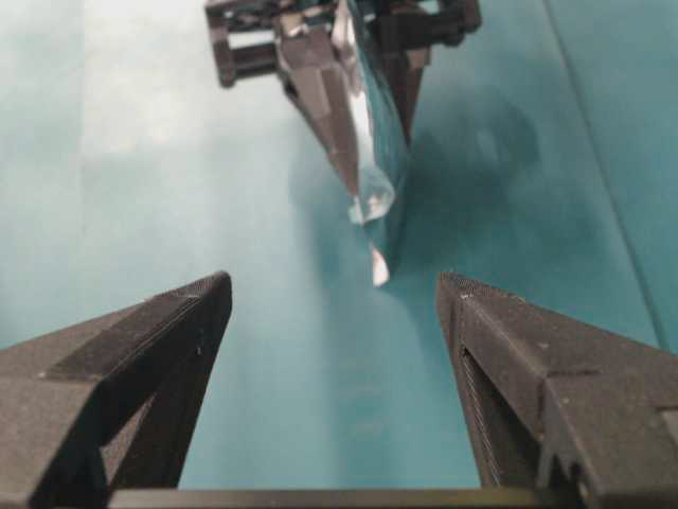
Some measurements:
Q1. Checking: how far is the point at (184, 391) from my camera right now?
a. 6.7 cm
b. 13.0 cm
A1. b

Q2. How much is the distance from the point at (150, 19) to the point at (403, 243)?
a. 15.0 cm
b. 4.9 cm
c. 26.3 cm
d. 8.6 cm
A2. c

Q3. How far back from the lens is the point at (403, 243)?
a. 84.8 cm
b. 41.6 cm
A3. b

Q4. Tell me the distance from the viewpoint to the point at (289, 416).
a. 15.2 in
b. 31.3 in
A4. a

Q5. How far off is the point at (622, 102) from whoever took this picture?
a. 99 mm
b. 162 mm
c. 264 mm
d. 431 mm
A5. d

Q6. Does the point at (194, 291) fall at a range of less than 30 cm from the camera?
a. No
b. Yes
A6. b

